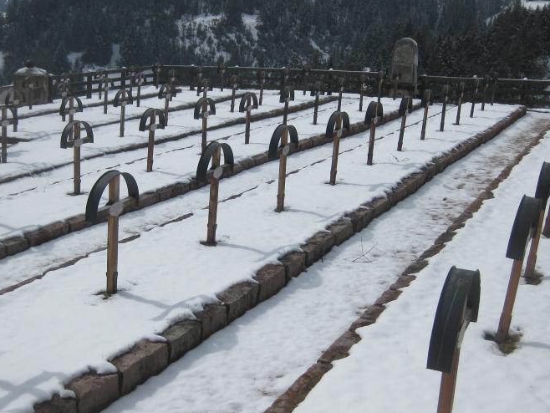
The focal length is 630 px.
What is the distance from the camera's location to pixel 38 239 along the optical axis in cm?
739

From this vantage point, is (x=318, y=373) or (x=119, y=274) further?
(x=119, y=274)

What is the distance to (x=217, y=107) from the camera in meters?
19.5

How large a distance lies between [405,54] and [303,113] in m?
4.62

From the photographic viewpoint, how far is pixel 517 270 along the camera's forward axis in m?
4.67

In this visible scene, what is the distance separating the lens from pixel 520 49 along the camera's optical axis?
59.0 m

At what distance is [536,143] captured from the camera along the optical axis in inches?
581

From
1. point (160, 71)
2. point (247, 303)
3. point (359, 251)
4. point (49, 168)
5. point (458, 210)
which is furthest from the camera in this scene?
point (160, 71)

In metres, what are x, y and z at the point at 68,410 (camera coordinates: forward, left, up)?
(3.82, 1.26, -1.25)

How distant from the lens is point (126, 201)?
27.0 feet

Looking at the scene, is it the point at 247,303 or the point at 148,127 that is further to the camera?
the point at 148,127

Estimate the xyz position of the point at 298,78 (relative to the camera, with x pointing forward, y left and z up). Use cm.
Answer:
(2529, -94, 511)

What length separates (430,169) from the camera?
11177mm

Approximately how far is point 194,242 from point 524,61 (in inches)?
2293

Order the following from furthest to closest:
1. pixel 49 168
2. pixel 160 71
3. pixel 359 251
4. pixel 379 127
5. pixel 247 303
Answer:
pixel 160 71
pixel 379 127
pixel 49 168
pixel 359 251
pixel 247 303

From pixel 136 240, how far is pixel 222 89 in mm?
17443

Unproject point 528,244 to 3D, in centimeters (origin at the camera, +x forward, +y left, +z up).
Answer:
(699, -278, -42)

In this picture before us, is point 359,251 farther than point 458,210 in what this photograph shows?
No

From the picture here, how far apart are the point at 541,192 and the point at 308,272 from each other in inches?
95.5

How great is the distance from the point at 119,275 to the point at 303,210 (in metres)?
3.17

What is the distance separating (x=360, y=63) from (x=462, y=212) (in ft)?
226

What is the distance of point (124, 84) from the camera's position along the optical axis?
73.3 ft

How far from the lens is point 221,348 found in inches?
198
